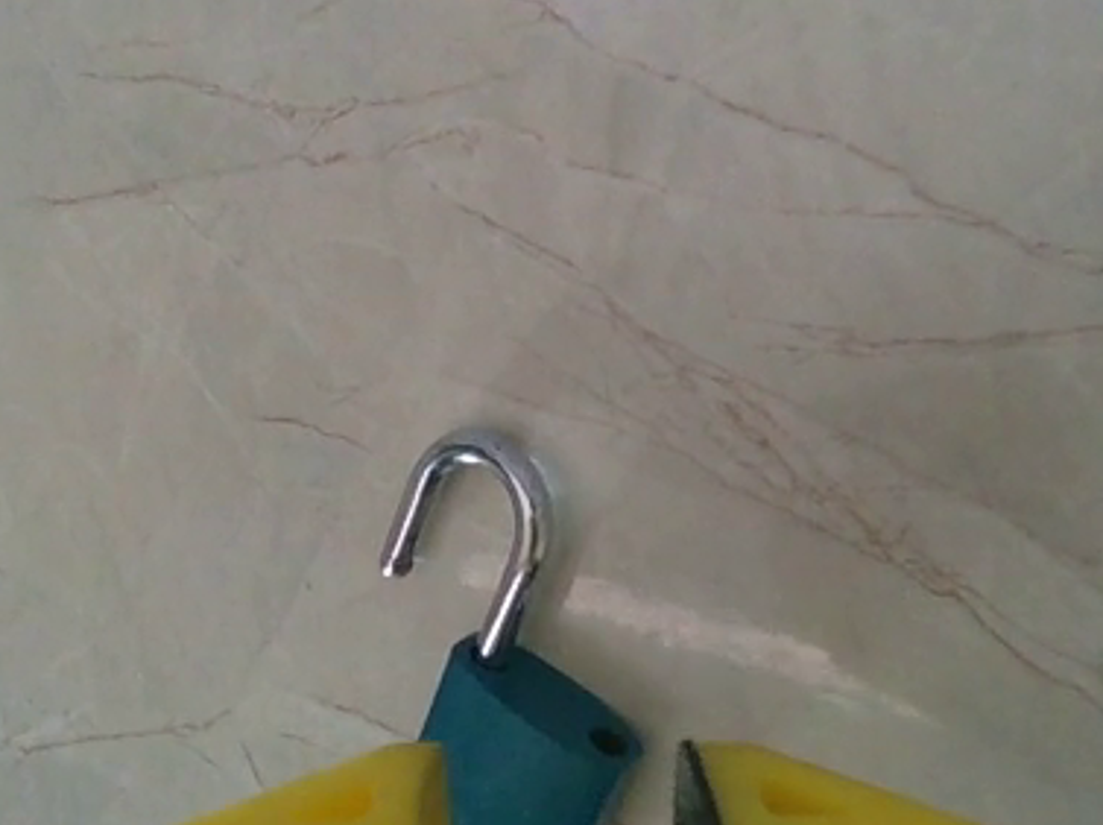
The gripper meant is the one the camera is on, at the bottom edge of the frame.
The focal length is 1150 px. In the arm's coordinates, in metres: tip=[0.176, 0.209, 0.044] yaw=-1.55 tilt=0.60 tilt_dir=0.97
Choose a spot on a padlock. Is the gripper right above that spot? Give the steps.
Padlock: pixel (504, 718)
Spot straight below the gripper: (727, 655)
Offset right in the image ≈ -0.023 m
Offset up in the image ≈ -0.008 m
Image right, in the arm's axes = (cos(yaw), sin(yaw)) = (cos(-1.55), sin(-1.55)) = (0.021, -1.000)
Image up, in the arm's axes = (-sin(yaw), cos(yaw)) = (1.000, 0.021)
Move = offset right × image right + offset up × image up = -0.023 × (0.021, -1.000) + (-0.008) × (1.000, 0.021) = (-0.008, 0.023) m
Goal = tip + move = (0.176, 0.209) + (-0.008, 0.023) = (0.168, 0.232) m
Length of the move = √((-0.008)² + 0.023²) = 0.024 m
Lined up (within 0.02 m)? 0.024 ≥ 0.02, so no
